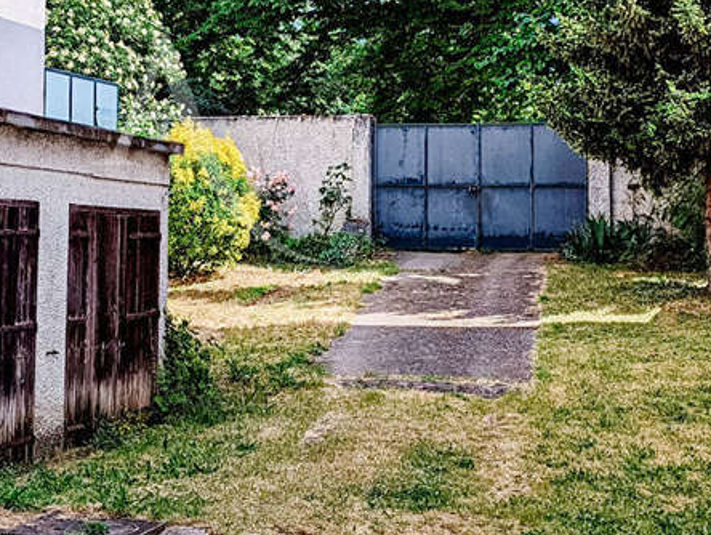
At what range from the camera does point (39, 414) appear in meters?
9.73

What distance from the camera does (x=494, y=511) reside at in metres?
8.43

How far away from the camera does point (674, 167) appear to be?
16898 mm

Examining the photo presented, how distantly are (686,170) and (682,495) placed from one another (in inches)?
355

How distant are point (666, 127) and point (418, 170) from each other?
793 centimetres

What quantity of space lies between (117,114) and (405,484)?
11.0m

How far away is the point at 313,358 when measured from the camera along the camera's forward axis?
47.0ft

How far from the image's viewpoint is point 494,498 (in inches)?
346

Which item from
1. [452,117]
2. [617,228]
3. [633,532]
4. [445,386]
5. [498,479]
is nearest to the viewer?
[633,532]

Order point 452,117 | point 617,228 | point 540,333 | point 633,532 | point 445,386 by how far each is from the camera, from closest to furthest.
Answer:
1. point 633,532
2. point 445,386
3. point 540,333
4. point 617,228
5. point 452,117

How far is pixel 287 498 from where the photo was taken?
8544 mm

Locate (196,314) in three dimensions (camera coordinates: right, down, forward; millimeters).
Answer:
(-2170, 639, 17175)

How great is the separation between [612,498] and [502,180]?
14927 mm

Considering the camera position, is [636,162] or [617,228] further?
[617,228]

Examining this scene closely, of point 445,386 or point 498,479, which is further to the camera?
point 445,386

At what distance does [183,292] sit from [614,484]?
10589 millimetres

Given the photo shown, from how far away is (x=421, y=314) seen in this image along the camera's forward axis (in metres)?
17.1

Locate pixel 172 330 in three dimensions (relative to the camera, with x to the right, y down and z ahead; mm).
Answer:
(-1770, 608, 12170)

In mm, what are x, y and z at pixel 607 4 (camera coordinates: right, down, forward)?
(3279, -3456, 16742)

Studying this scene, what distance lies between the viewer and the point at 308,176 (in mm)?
23279

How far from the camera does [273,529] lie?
7.78 m

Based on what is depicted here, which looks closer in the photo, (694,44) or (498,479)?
(498,479)

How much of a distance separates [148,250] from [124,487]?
339 cm
